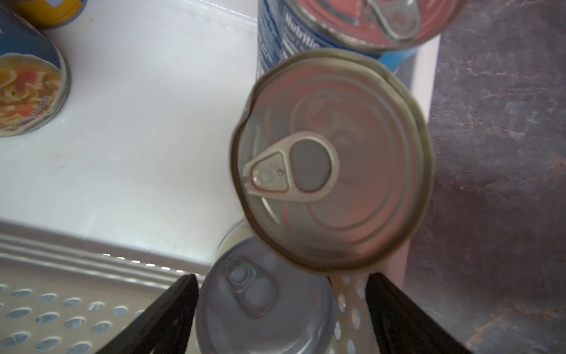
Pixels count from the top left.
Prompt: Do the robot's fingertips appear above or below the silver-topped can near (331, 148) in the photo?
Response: below

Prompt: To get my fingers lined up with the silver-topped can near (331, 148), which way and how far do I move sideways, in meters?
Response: right: 0.018 m

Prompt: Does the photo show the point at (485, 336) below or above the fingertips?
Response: below

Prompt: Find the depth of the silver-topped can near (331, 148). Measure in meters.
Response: 0.071 m

